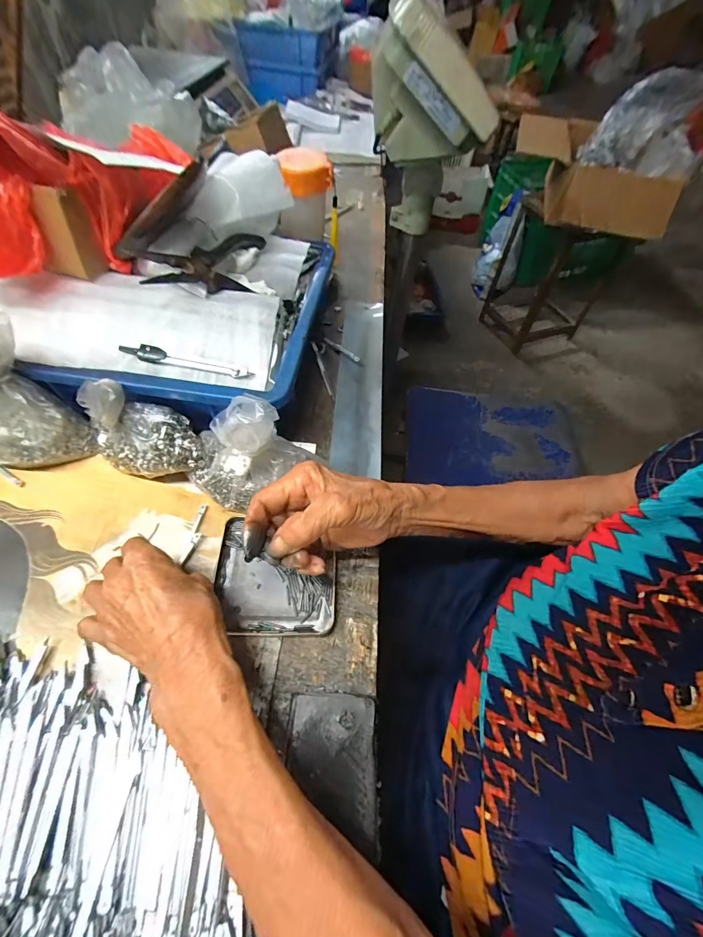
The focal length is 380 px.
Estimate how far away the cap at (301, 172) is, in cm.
50.6
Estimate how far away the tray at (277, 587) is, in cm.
31.7
